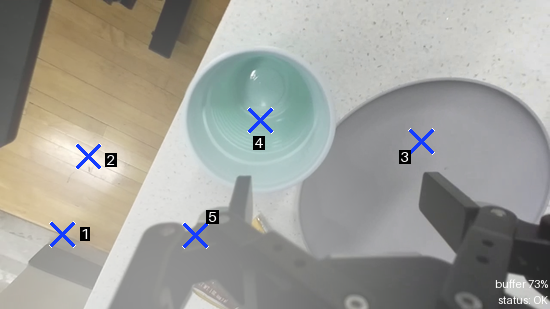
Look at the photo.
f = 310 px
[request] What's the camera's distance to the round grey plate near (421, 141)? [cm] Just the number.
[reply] 31.7
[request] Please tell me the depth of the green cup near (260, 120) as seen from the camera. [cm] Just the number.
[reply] 30.0
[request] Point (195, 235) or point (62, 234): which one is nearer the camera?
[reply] point (195, 235)
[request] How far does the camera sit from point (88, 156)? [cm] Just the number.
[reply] 125.5
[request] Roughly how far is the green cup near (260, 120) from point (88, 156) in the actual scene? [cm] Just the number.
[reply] 121.0
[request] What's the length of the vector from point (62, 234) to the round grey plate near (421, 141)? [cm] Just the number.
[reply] 158.3
